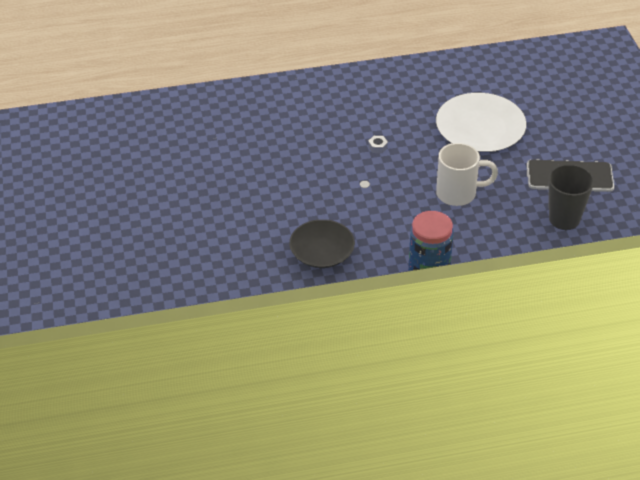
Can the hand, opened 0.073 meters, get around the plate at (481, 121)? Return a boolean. False
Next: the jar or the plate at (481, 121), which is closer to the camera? jar
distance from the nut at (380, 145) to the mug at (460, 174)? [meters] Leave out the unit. 0.21
